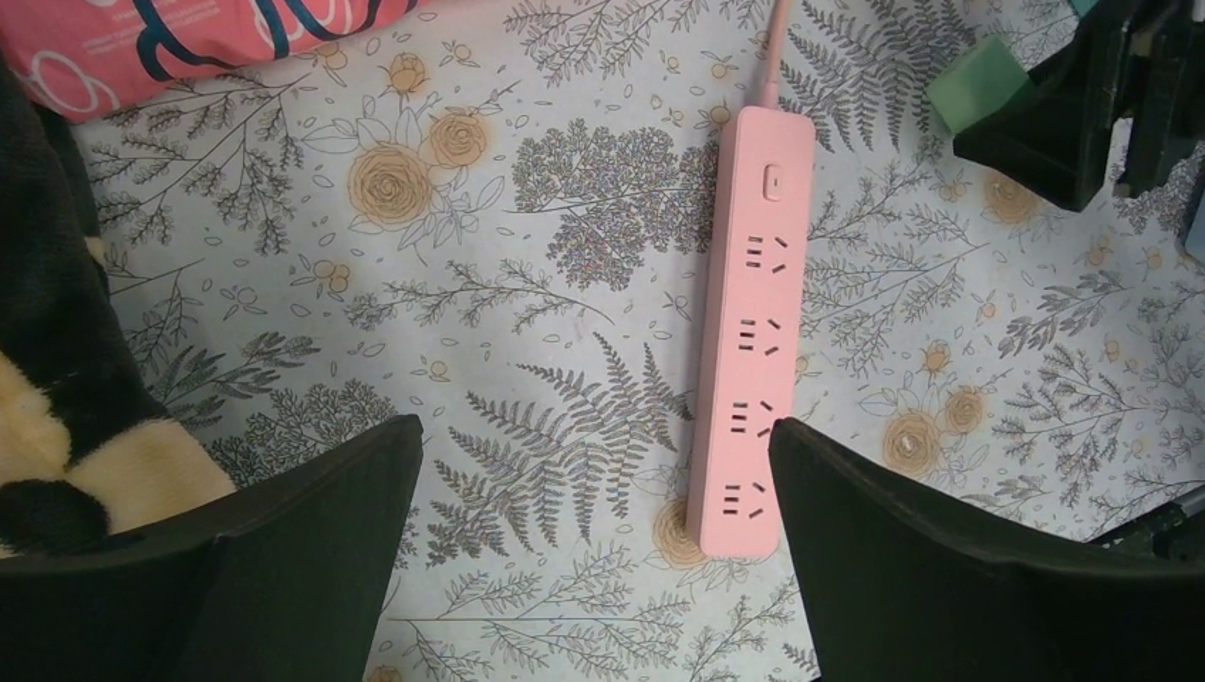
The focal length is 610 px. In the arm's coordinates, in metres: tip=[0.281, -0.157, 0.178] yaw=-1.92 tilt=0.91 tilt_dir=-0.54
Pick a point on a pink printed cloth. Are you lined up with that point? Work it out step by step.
Pink printed cloth: pixel (98, 53)
Spot straight below the gripper: (526, 388)
Offset right in the image ~ -0.169 m
Offset up in the image ~ 0.134 m
Image right, in the arm's axes = (cos(yaw), sin(yaw)) = (cos(-1.92), sin(-1.92)) = (-0.342, -0.940)
Image up, in the arm's axes = (-sin(yaw), cos(yaw)) = (0.940, -0.342)
Move = offset right * image right + offset up * image up = -0.169 * (-0.342, -0.940) + 0.134 * (0.940, -0.342) = (0.184, 0.113) m
Target = tip + move = (0.281, -0.157) + (0.184, 0.113) = (0.465, -0.044) m
Length of the move = sqrt(0.184**2 + 0.113**2) = 0.216 m
Lined up (within 0.02 m)? 0.216 >= 0.02, so no
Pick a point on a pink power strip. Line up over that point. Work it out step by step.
Pink power strip: pixel (768, 141)
Spot straight below the gripper: (526, 388)
Offset right in the image ~ 0.118 m
Offset up in the image ~ 0.126 m
Image right, in the arm's axes = (cos(yaw), sin(yaw)) = (cos(-1.92), sin(-1.92)) = (-0.342, -0.940)
Image up, in the arm's axes = (-sin(yaw), cos(yaw)) = (0.940, -0.342)
Move = offset right * image right + offset up * image up = 0.118 * (-0.342, -0.940) + 0.126 * (0.940, -0.342) = (0.078, -0.154) m
Target = tip + move = (0.281, -0.157) + (0.078, -0.154) = (0.359, -0.311) m
Length of the move = sqrt(0.078**2 + (-0.154)**2) = 0.173 m
Lined up to begin with (within 0.02 m)? 0.173 >= 0.02, so no
